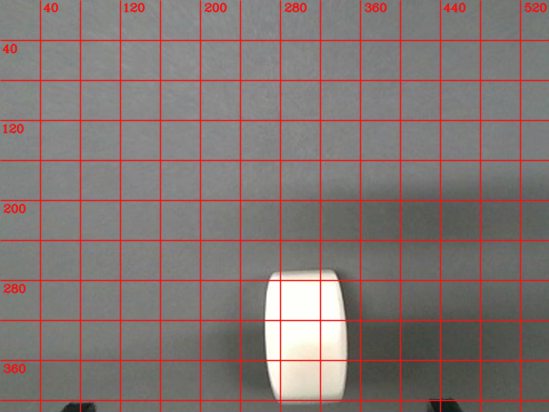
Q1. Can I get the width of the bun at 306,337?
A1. 3.7 cm

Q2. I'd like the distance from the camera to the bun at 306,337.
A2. 25.3 cm

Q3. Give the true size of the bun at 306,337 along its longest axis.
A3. 6.2 cm

